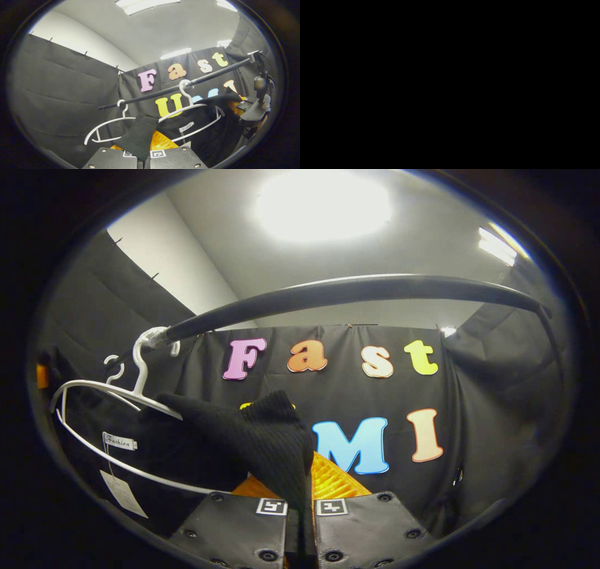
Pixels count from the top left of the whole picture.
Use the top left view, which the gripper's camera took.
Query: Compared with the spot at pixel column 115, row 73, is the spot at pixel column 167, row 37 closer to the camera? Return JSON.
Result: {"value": false}
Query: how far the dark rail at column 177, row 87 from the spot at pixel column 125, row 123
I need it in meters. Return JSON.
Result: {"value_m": 0.953}
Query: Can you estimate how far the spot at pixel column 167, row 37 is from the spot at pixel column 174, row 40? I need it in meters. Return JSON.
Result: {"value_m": 0.243}
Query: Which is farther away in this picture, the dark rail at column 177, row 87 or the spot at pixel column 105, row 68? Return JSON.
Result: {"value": "spot at pixel column 105, row 68"}
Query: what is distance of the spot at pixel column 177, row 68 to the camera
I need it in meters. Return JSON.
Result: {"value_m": 1.144}
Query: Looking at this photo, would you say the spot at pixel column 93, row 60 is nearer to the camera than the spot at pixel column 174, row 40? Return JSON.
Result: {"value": true}
